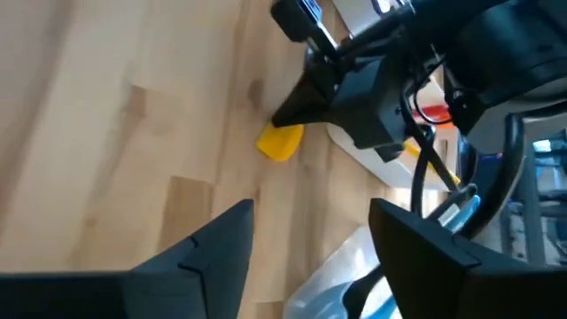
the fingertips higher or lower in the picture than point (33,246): higher
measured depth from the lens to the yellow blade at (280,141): 0.305 meters
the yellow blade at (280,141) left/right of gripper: left
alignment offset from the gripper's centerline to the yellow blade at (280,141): 0.020 meters to the left, then 0.033 meters down
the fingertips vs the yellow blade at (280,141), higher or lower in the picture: lower
